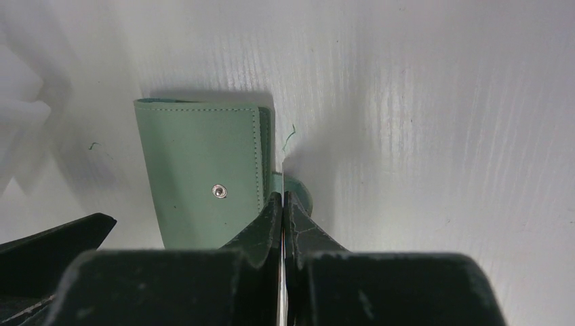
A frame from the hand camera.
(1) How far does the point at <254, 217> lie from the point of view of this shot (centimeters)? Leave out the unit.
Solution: 17.8
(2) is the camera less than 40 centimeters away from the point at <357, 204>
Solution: yes
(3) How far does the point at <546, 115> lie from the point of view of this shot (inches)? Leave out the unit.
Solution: 5.5
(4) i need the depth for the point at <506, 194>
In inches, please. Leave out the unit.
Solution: 6.3
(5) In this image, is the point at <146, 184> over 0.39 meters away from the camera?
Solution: no
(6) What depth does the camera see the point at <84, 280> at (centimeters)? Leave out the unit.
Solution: 3.2
